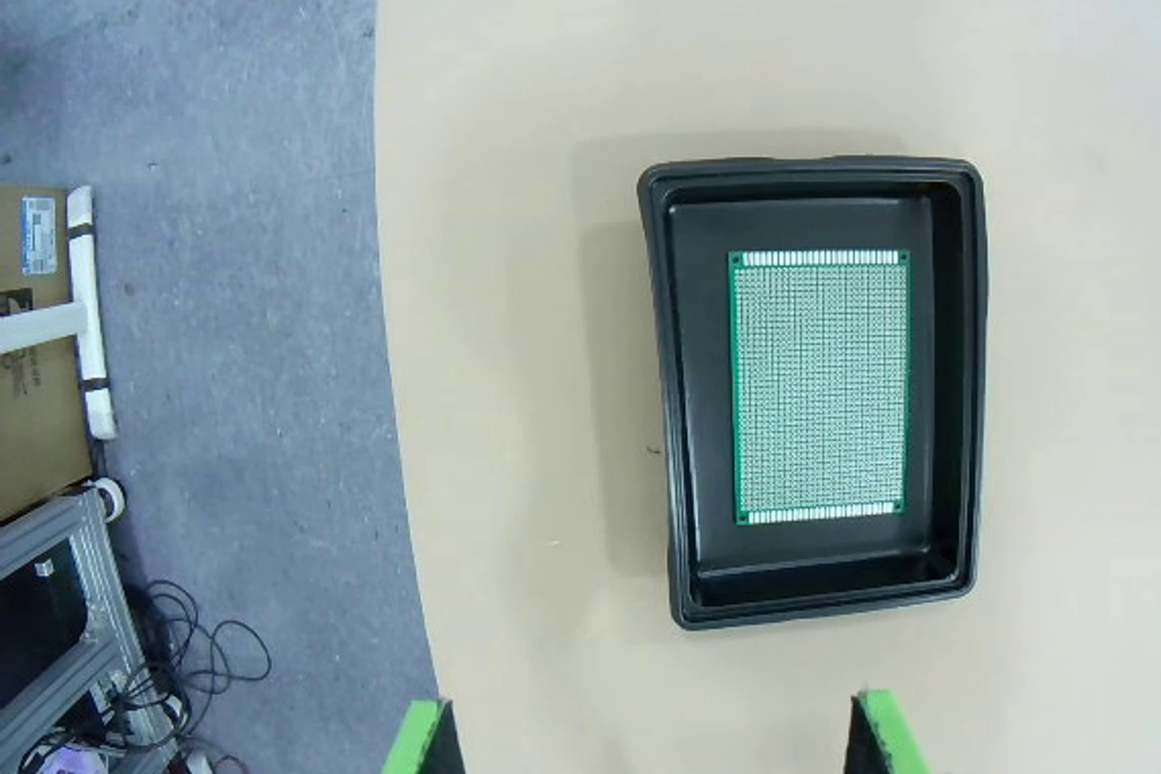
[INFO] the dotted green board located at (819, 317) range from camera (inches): 11.9
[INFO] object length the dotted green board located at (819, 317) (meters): 0.118
